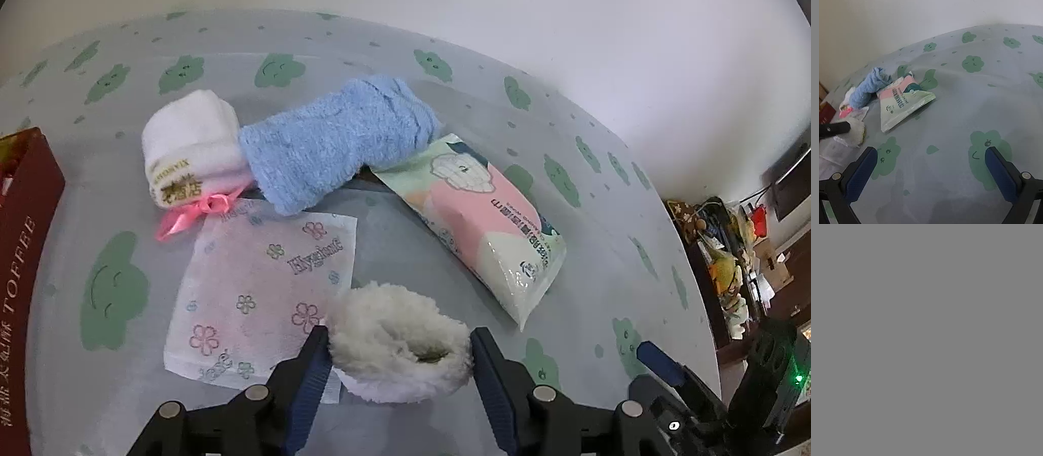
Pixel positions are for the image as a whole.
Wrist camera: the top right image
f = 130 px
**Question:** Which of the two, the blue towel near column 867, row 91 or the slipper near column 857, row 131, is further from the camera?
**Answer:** The blue towel.

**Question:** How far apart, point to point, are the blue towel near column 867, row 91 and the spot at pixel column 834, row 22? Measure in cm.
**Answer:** 51.0 centimeters.

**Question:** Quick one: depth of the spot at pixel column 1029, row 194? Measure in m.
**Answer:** 0.045 meters.

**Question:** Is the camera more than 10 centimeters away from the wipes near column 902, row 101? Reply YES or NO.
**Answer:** YES.

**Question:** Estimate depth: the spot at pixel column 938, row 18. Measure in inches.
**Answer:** 14.4 inches.

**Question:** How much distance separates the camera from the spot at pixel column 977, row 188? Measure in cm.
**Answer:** 10.2 centimeters.

